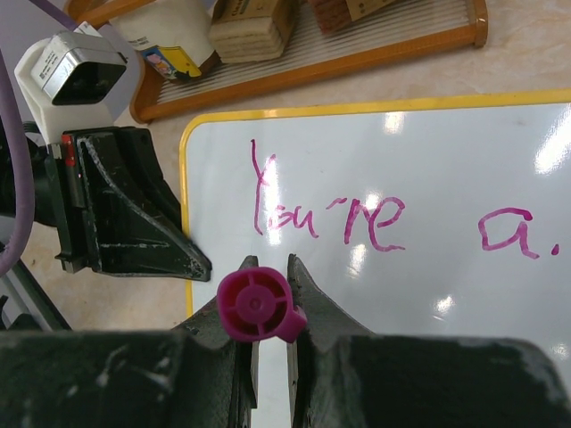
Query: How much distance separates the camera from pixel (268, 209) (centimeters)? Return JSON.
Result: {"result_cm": 21.6}
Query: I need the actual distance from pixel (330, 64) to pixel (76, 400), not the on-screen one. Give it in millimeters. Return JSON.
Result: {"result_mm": 459}
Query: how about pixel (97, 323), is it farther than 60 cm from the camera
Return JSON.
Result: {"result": false}
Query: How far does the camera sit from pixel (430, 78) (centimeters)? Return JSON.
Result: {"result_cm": 39.3}
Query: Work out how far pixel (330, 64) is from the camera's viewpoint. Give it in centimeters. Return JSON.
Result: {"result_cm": 43.3}
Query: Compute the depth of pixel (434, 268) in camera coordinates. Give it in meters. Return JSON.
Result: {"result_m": 0.172}
